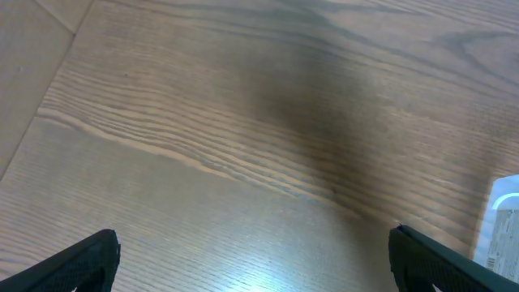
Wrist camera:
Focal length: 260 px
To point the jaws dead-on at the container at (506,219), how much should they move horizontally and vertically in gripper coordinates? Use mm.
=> right 277 millimetres / down 131 millimetres
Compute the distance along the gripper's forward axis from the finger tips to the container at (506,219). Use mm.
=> 158 millimetres
